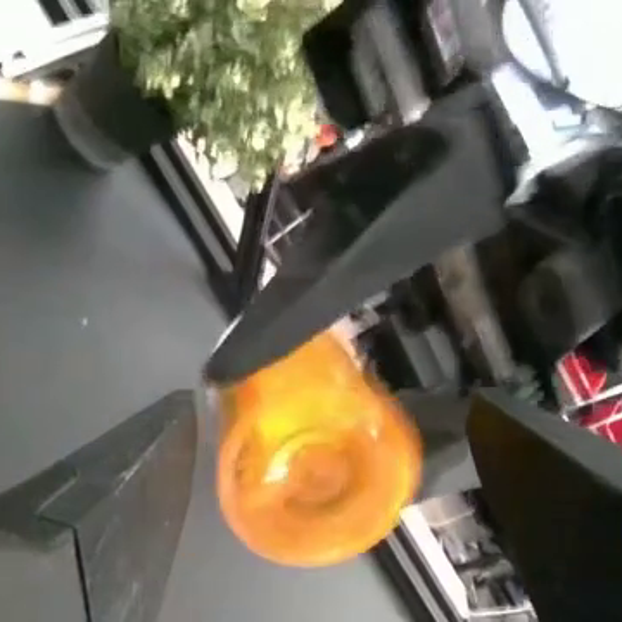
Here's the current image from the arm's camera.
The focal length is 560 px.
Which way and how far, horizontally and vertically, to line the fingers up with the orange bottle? left: 0.2 centimeters, down: 1.0 centimeters
